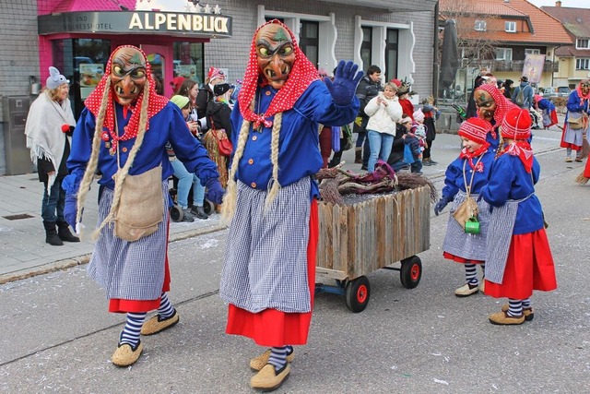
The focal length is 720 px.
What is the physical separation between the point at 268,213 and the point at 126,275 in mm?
1014

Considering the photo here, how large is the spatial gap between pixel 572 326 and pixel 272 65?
2904 mm

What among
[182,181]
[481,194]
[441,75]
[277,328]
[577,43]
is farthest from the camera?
[577,43]

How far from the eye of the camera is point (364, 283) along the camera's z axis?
5.43m

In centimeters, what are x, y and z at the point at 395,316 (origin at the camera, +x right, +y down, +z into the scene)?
(75, 88, 535)

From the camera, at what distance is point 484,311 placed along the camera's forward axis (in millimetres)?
5496

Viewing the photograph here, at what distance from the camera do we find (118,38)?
12.2m

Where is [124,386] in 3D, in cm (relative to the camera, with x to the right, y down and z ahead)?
(-97, 108, 414)

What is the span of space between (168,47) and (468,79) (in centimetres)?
1775

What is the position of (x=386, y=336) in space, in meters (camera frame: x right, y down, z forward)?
(0.62, 0.95, 4.92)

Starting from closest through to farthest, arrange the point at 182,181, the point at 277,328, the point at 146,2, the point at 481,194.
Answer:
the point at 277,328 → the point at 481,194 → the point at 182,181 → the point at 146,2

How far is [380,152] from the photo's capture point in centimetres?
1163

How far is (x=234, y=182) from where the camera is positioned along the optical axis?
14.2ft

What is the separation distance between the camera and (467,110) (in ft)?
49.4

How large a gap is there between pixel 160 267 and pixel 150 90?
111 cm

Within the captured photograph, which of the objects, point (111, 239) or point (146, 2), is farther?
point (146, 2)

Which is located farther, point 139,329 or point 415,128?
point 415,128

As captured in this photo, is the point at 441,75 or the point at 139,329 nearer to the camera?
the point at 139,329

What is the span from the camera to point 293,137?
407 cm

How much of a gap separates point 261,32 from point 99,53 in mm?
8830

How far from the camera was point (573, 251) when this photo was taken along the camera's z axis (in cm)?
730

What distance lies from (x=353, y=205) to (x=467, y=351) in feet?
4.25

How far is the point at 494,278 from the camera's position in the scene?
5164 millimetres
